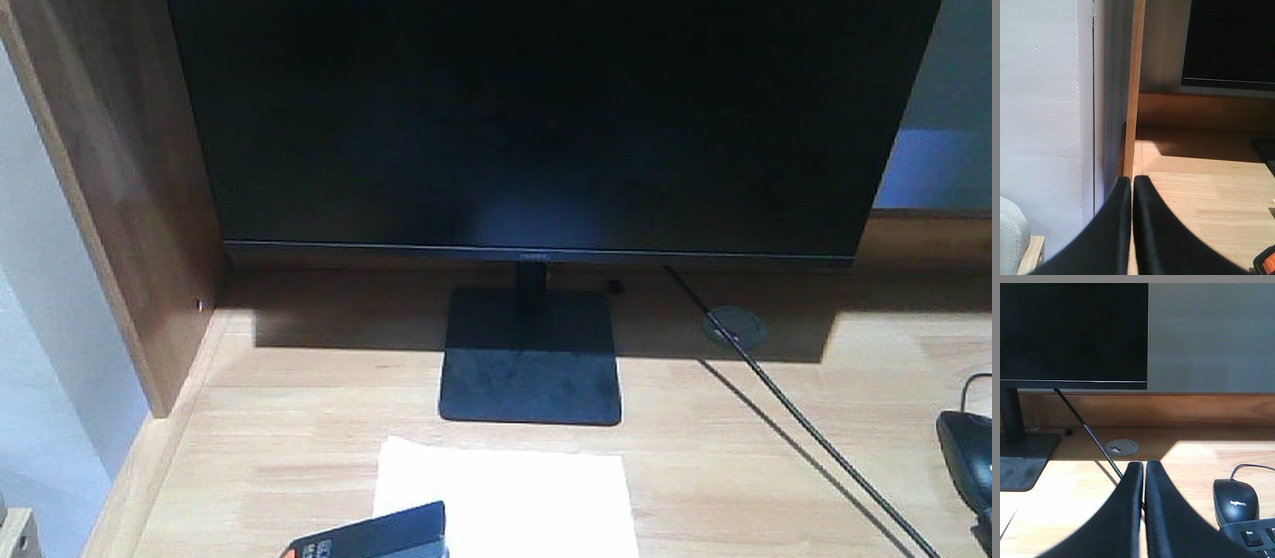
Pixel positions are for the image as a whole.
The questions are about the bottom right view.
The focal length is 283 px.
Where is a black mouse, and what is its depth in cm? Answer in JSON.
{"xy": [1236, 499], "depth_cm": 40.2}
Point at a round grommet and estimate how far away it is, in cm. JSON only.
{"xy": [1122, 448], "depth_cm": 58.0}
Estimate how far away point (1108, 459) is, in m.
0.436
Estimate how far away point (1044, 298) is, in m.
0.396
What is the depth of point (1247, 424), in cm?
66.9
